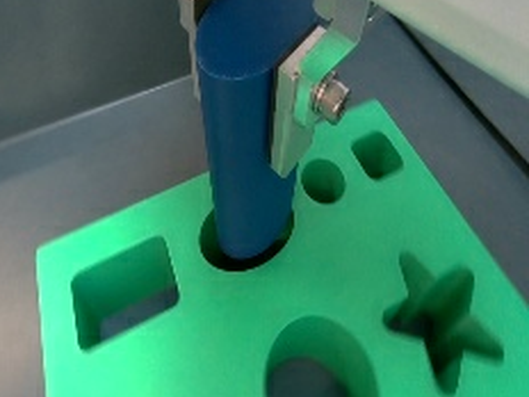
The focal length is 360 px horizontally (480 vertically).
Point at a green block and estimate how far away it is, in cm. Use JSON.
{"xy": [379, 279], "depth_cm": 18.8}
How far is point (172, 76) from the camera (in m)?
0.332
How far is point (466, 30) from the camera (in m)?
0.066
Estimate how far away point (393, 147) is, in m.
0.230
